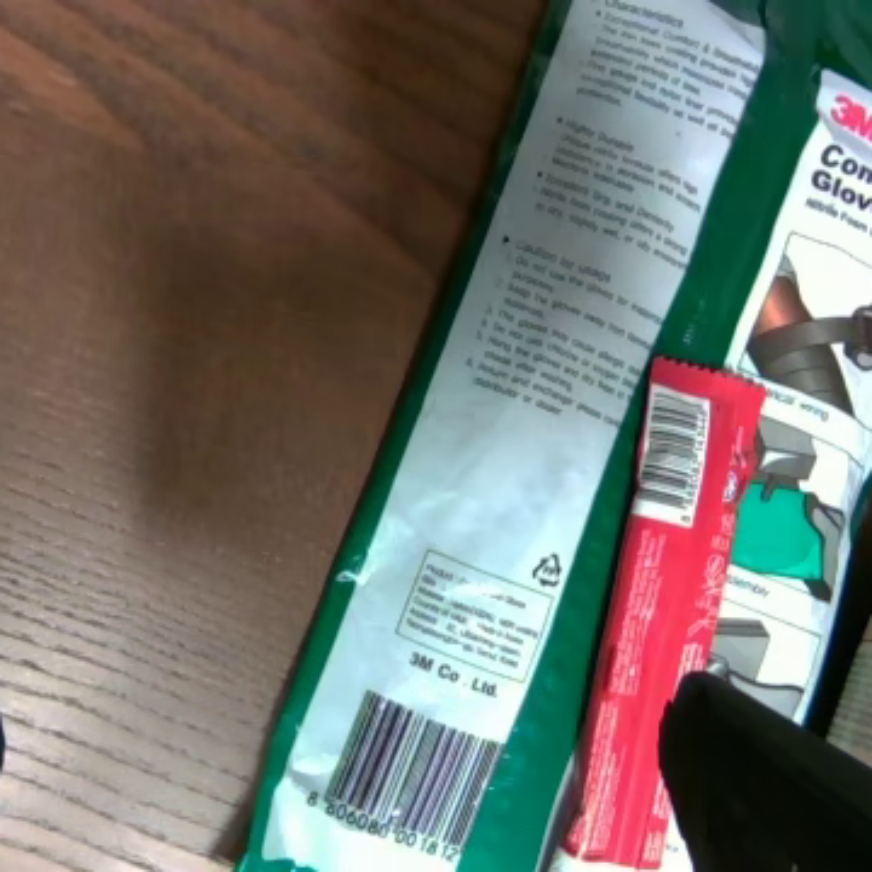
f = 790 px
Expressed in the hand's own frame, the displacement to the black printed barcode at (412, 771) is 2.2 cm right, 8.5 cm down and 6.5 cm forward.
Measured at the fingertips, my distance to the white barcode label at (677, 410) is 13.9 cm.
